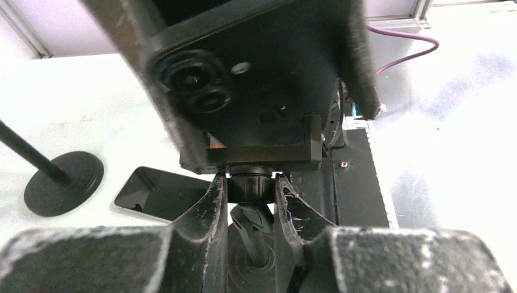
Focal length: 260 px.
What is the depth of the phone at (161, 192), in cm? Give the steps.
Real size ≈ 7.0 cm
Edge pixels: (156, 217), (167, 172)
Size in pixels = sqrt((167 - 156)^2 + (217 - 172)^2) = 46 px
Depth = focal length * real size / size in pixels = 260 * 7.0 / 46 = 39.6 cm
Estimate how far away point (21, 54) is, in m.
0.716
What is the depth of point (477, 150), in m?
0.363
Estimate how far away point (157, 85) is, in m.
0.085
